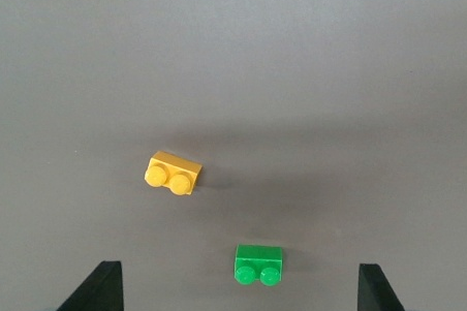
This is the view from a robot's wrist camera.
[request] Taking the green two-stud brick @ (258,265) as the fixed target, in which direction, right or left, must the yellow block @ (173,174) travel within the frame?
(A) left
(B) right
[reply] (B) right
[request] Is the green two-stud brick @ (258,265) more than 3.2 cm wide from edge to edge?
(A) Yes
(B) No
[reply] (A) Yes
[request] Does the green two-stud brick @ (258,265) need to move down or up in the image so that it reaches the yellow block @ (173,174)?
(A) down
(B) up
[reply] (B) up
